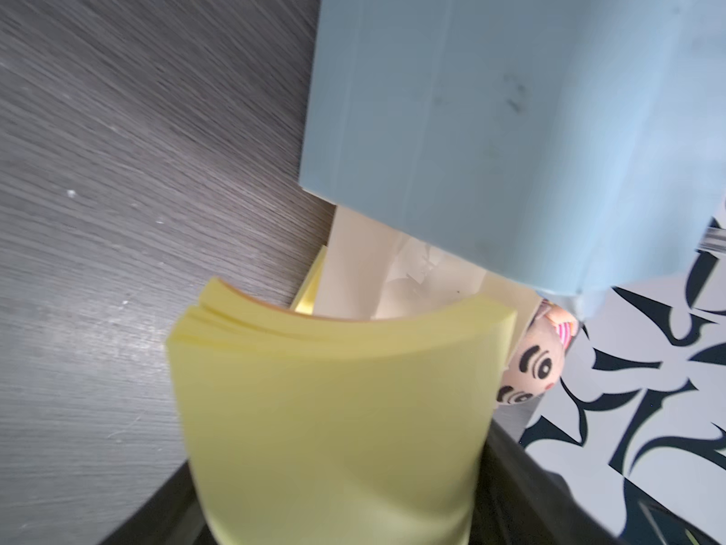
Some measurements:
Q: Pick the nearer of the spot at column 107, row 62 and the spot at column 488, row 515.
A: spot at column 488, row 515
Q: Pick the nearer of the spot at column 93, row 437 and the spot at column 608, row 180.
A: spot at column 608, row 180
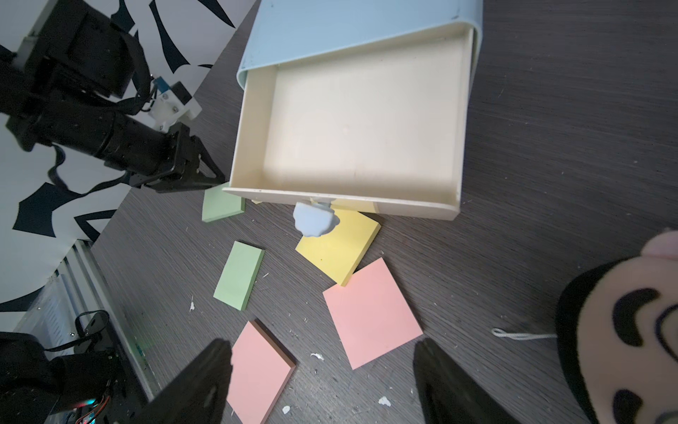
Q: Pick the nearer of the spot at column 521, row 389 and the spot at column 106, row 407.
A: spot at column 521, row 389
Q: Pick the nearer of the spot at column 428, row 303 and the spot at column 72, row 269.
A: spot at column 428, row 303
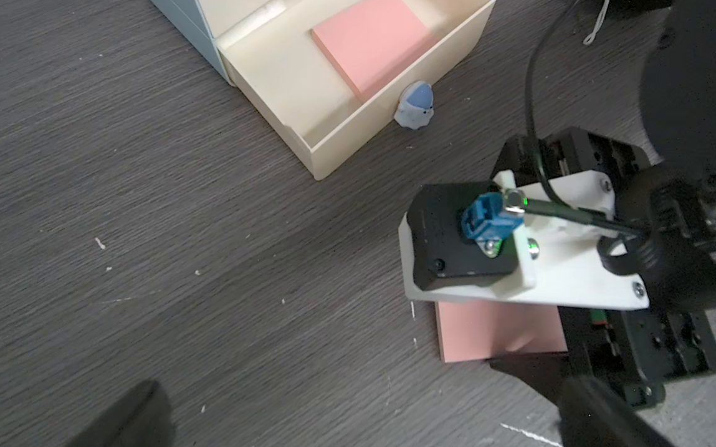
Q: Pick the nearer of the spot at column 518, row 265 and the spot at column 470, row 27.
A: spot at column 518, row 265
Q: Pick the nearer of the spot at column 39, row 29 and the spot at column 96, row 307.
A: spot at column 96, row 307
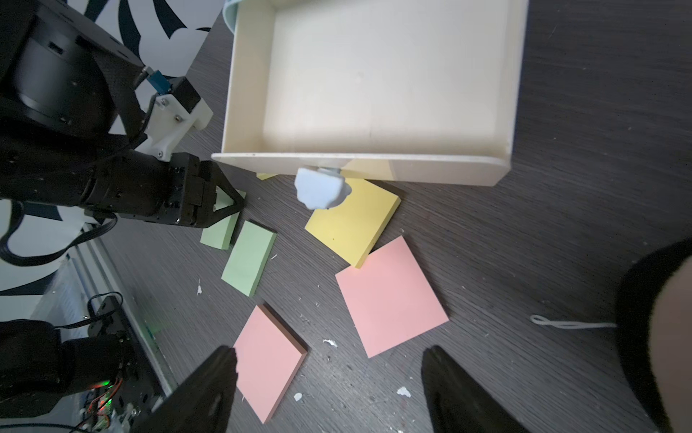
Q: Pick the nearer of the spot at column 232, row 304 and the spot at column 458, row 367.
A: spot at column 458, row 367
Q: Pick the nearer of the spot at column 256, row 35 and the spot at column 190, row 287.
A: spot at column 256, row 35
